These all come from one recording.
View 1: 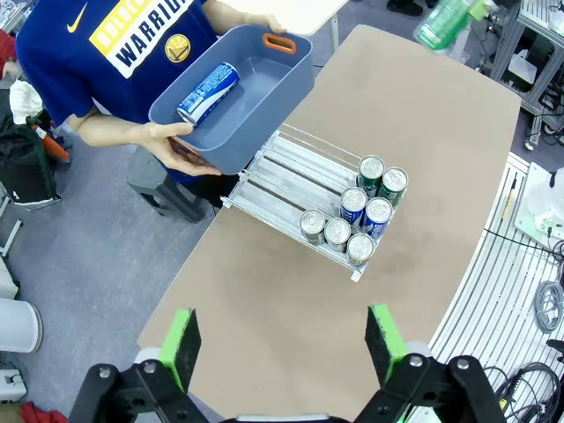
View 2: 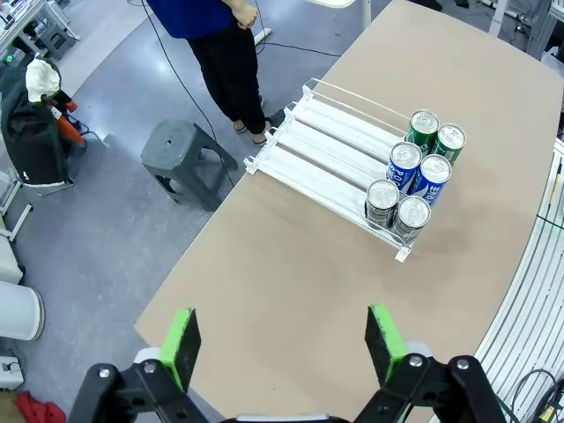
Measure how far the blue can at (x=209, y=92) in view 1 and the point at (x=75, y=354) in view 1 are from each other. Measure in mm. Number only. 1943
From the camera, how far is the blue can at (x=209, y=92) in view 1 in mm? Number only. 552
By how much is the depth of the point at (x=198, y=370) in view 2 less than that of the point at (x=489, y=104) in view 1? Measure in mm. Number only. 191
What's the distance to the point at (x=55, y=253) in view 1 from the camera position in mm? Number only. 1843
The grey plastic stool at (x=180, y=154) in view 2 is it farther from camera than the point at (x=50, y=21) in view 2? no
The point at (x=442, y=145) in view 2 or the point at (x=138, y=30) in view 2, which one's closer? point at (x=442, y=145) in view 2
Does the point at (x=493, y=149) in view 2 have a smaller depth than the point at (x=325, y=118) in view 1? yes
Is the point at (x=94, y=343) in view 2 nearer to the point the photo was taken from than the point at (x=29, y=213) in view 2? yes
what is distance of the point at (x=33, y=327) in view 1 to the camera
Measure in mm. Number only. 1580
